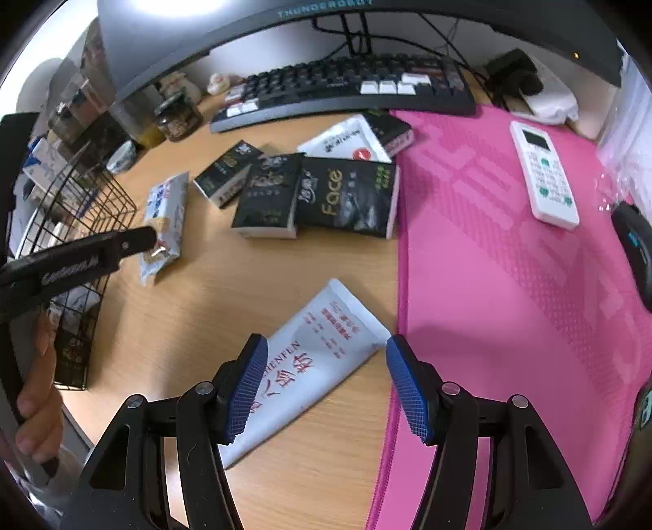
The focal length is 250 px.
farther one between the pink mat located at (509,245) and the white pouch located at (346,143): the white pouch
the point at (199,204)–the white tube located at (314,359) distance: 18.4 cm
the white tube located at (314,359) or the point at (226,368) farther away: the white tube located at (314,359)
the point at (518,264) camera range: 13.0 cm
